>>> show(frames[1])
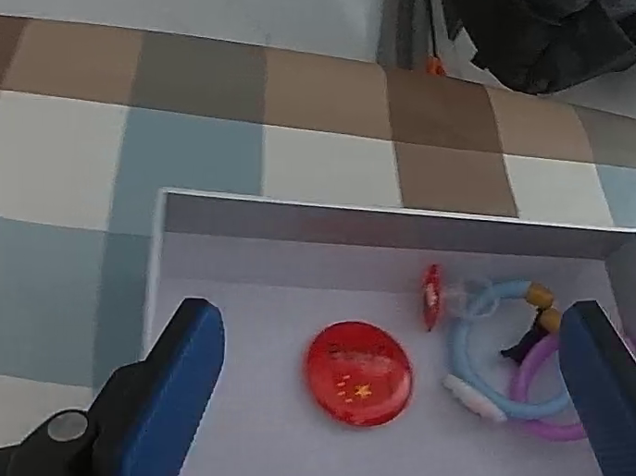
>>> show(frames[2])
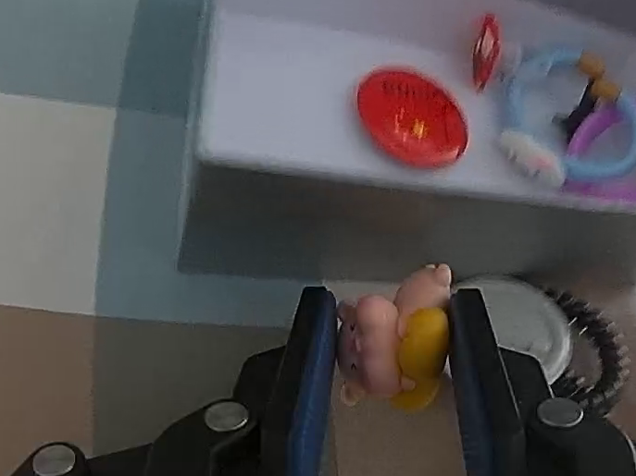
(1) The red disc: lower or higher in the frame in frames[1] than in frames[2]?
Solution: lower
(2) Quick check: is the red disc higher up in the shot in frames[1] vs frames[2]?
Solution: no
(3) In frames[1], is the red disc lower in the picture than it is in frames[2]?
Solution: yes
